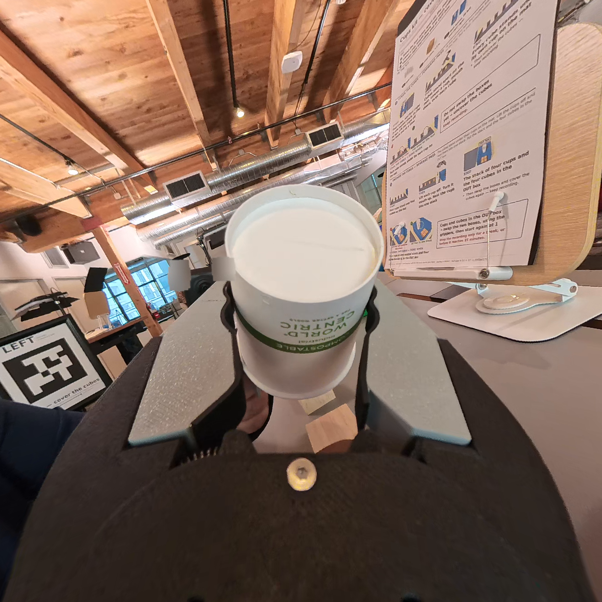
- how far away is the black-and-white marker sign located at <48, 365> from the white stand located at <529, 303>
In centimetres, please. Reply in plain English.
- Straight-line distance, the white stand located at <529, 303> to the black-and-white marker sign located at <48, 365>: 126.7 centimetres.
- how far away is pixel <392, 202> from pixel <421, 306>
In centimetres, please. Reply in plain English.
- Straight-line distance, pixel <421, 306> to pixel <392, 202>: 24.1 centimetres.
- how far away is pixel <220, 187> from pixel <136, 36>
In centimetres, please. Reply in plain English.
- Straight-line distance, pixel <136, 36> to pixel <220, 187>: 227.8 centimetres.
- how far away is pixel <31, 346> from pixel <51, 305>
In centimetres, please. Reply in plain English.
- Straight-line distance, pixel <51, 305> to pixel <31, 346>: 127.9 centimetres.
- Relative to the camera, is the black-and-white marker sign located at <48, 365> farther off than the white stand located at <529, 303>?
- yes
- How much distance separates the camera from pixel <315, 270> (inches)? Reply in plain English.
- In camera coordinates, pixel <315, 270> has a depth of 3.9 inches.
